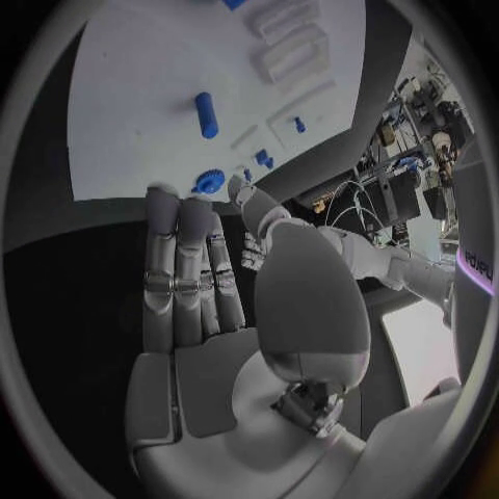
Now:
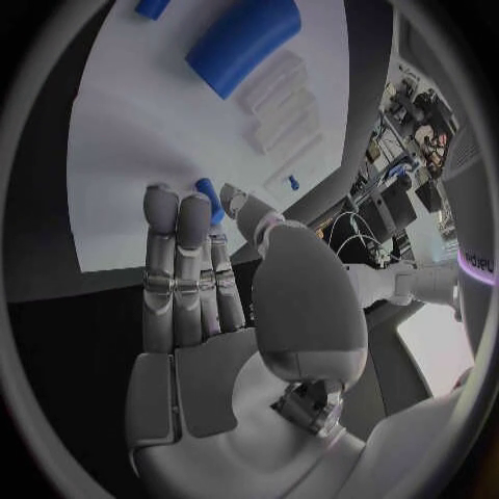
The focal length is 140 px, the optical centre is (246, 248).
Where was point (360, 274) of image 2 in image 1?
[356, 245]
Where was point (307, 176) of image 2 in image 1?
[314, 123]
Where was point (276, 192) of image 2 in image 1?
[280, 133]
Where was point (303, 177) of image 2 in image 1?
[310, 122]
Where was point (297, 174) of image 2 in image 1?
[304, 116]
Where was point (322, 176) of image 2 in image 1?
[331, 131]
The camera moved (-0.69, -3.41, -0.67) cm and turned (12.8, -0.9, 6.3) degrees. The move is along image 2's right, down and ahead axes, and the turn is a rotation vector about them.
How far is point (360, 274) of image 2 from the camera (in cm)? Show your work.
Same point in image 1: (356, 245)
Lens distortion: too large to triangulate
Depth ≈ 35.2 cm
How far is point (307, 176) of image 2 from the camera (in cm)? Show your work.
Same point in image 1: (314, 123)
Lens distortion: too large to triangulate
Depth ≈ 24.9 cm
